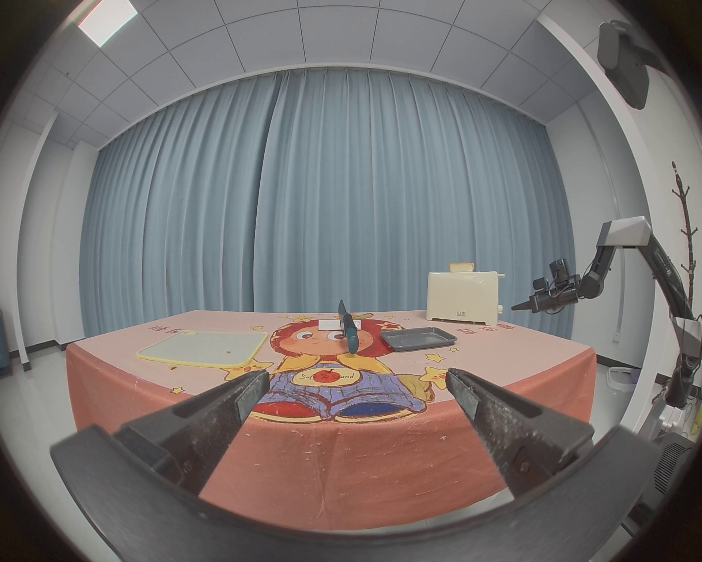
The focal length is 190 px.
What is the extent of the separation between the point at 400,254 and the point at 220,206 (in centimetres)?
134.3

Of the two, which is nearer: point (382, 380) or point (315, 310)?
point (382, 380)

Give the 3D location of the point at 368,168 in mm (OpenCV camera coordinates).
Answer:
(135, -785, 1257)

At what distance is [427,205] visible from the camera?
4.161 feet

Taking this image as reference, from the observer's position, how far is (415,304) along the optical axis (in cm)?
126.3

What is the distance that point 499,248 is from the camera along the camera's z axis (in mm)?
1269

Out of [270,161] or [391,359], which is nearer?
[391,359]

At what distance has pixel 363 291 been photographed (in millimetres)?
1243

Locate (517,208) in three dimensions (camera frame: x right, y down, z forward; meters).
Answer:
(1.452, -0.590, 1.259)

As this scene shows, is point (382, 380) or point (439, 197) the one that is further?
point (439, 197)

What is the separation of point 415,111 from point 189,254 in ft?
7.13

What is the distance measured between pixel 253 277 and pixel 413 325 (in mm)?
1075

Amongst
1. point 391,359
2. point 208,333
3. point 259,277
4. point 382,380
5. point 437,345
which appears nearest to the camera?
point 382,380

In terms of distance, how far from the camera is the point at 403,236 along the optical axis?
48.51 inches

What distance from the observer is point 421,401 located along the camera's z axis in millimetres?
195

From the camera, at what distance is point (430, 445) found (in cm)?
16.1

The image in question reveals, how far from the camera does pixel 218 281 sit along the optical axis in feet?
3.88

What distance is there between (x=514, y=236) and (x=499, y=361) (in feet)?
5.17

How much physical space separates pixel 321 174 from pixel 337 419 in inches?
54.29

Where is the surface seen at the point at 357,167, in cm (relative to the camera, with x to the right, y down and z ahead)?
(5.3, -78.8, 125.5)

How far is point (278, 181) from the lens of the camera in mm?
1226

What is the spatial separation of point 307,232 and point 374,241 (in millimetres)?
450

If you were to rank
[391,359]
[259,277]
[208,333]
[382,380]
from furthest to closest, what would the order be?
[259,277] → [208,333] → [391,359] → [382,380]
